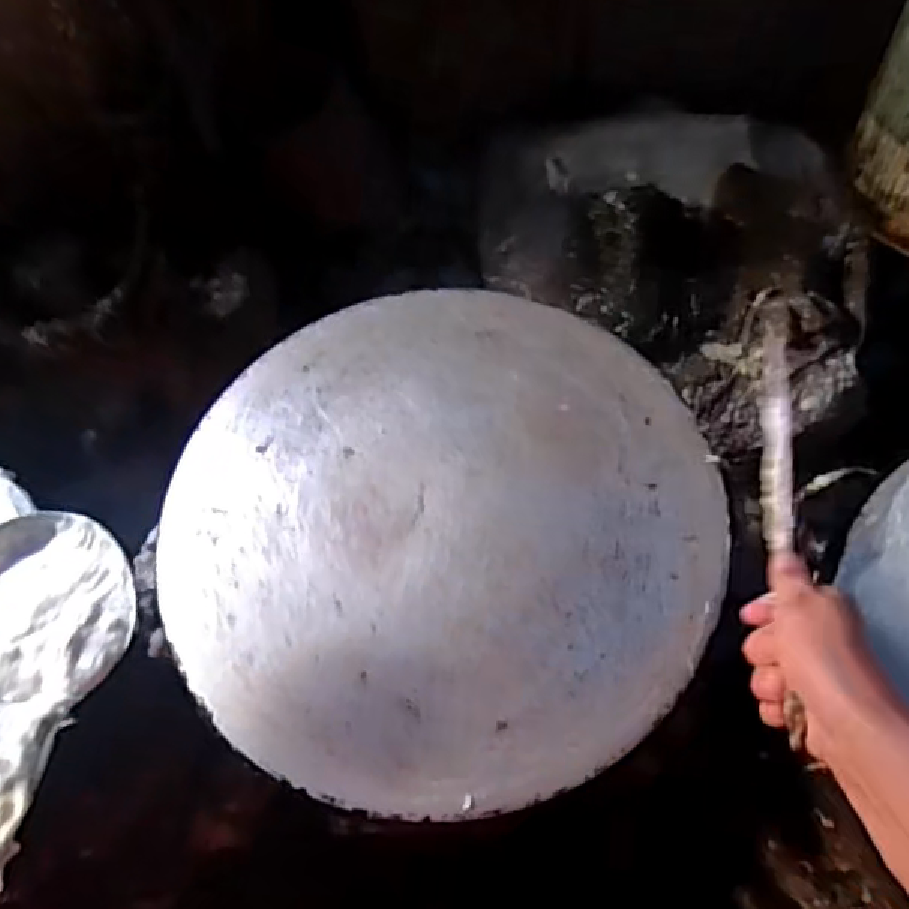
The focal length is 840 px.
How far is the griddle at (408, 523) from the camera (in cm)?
57.7
